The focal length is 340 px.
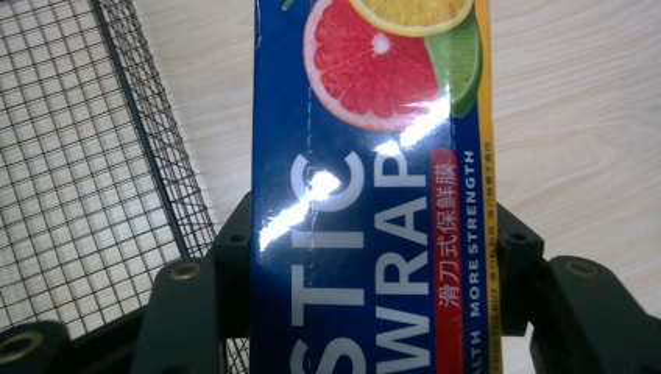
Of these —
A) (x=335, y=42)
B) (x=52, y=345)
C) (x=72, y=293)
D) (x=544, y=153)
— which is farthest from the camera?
(x=544, y=153)

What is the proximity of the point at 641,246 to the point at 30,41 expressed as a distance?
0.488 meters

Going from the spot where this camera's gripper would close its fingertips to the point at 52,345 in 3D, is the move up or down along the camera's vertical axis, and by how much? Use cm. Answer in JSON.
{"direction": "down", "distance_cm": 1.8}

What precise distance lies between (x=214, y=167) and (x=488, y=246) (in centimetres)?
21.1

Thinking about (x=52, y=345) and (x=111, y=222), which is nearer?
(x=52, y=345)

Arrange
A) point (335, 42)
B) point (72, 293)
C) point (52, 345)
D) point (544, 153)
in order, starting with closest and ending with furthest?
point (52, 345)
point (335, 42)
point (72, 293)
point (544, 153)

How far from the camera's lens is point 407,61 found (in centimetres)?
7.2

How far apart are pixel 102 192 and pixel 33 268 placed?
68mm

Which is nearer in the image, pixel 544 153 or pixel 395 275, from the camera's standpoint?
pixel 395 275

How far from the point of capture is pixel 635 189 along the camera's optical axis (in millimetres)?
270

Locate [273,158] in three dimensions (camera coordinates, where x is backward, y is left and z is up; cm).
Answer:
(-7.3, 1.2, 0.6)

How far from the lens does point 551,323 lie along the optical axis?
66 millimetres

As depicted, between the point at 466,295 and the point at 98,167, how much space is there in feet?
0.855

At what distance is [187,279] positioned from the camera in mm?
67

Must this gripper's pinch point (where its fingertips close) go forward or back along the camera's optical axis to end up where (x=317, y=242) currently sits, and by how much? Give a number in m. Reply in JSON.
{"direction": "back", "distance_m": 0.043}

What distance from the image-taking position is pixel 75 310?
23.2 centimetres

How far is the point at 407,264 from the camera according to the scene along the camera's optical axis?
7.0cm

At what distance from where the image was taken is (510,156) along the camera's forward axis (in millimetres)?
264

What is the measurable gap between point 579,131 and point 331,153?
28.4 cm

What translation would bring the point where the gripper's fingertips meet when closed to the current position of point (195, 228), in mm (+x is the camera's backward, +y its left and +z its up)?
(-125, 105, -22)

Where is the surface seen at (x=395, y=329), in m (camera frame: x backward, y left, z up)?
(-0.068, -0.013, -0.029)

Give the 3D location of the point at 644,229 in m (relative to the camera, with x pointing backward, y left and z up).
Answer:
(-0.268, -0.250, -0.034)

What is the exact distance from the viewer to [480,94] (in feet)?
0.237

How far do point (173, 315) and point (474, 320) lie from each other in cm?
5.7

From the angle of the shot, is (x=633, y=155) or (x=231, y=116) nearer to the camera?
(x=231, y=116)

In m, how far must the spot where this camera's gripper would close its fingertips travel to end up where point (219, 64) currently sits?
0.192

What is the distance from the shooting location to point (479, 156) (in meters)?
0.071
